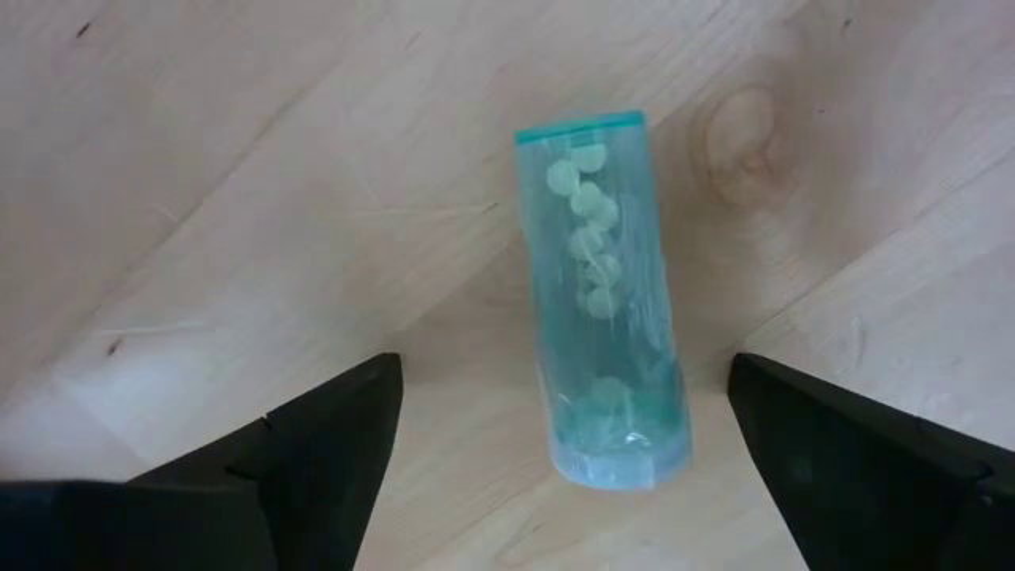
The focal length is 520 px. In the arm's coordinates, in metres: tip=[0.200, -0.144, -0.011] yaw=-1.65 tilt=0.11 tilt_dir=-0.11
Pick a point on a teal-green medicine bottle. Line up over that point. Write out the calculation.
Teal-green medicine bottle: at (603, 302)
Going straight down, the gripper lands at: (559, 379)
Error right in the picture ~ 0.006 m
Error up in the picture ~ 0.021 m
Picture right, in the arm's axes = (cos(yaw), sin(yaw)) = (cos(-1.65), sin(-1.65)) = (-0.079, -0.997)
Picture up, in the arm's axes = (-sin(yaw), cos(yaw)) = (0.997, -0.079)
Move = error right * picture right + error up * picture up = 0.006 * (-0.079, -0.997) + 0.021 * (0.997, -0.079) = (0.020, -0.008) m
Target = tip + move = (0.200, -0.144) + (0.020, -0.008) = (0.220, -0.152) m
Length of the move = sqrt(0.020**2 + (-0.008)**2) = 0.022 m
Already lined up (within 0.02 m)? 0.022 >= 0.02, so no
